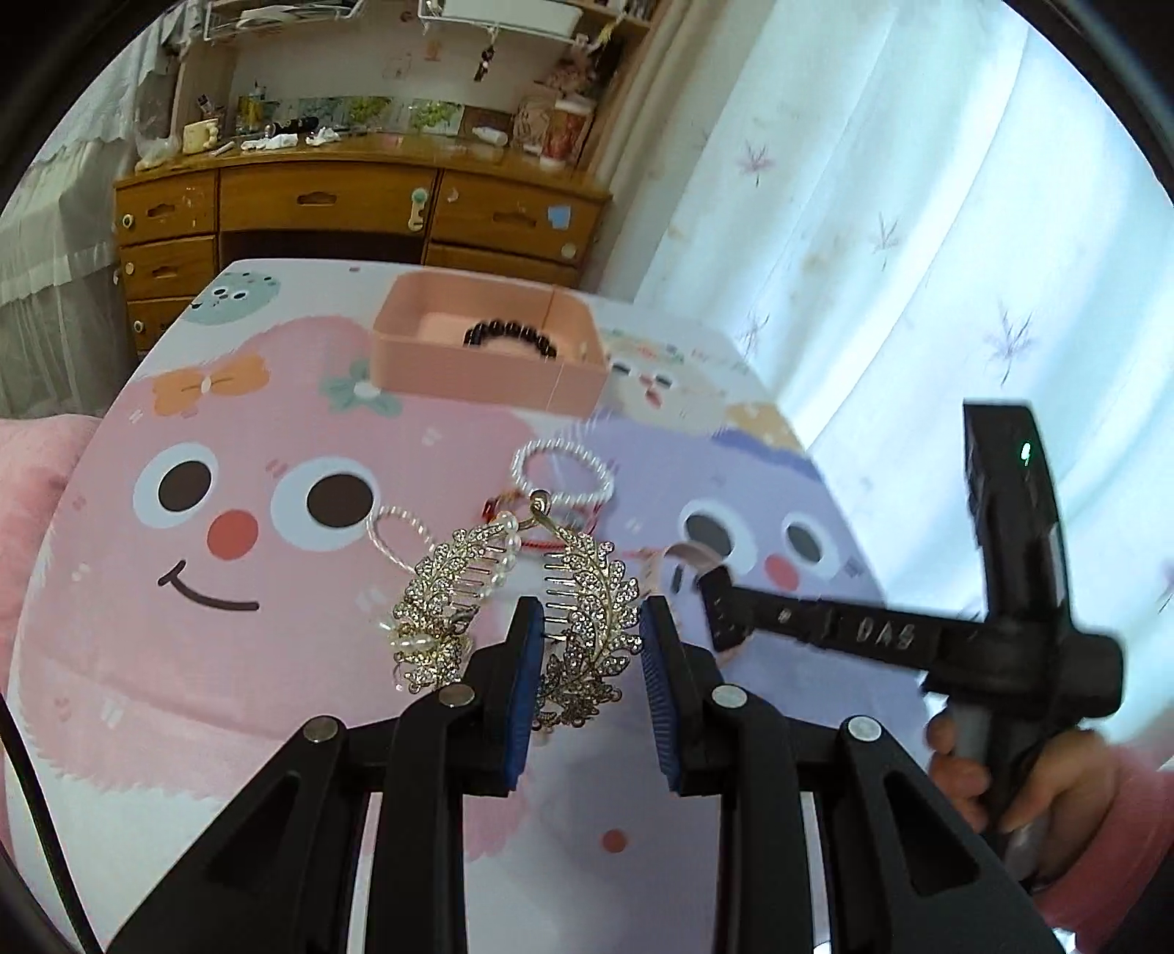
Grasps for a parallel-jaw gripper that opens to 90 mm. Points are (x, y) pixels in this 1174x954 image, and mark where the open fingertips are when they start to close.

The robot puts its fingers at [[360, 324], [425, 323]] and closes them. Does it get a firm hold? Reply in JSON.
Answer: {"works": true}

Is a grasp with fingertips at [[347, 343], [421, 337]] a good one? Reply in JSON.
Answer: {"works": true}

